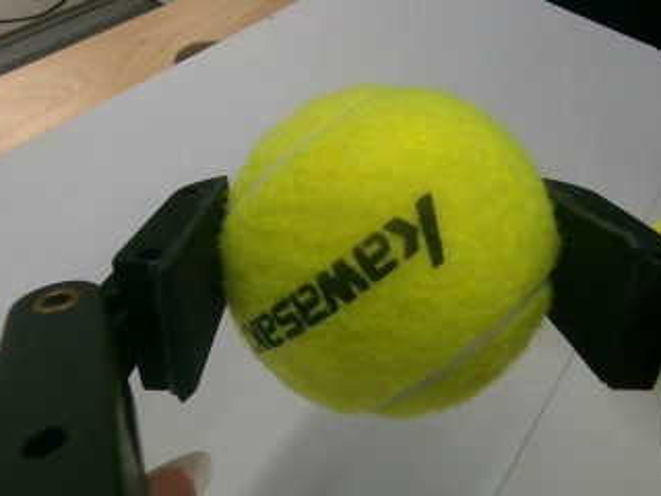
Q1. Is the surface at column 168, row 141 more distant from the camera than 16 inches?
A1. no

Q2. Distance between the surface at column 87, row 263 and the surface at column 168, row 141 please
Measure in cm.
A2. roughly 8.8 centimetres

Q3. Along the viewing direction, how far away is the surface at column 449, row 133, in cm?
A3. It's roughly 8.2 centimetres from the lens.

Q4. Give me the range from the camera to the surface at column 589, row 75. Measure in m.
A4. The camera is 0.331 metres from the surface at column 589, row 75.

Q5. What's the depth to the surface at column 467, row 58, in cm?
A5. Approximately 33.3 centimetres.

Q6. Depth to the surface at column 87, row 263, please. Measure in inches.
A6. 8.6 inches or so.

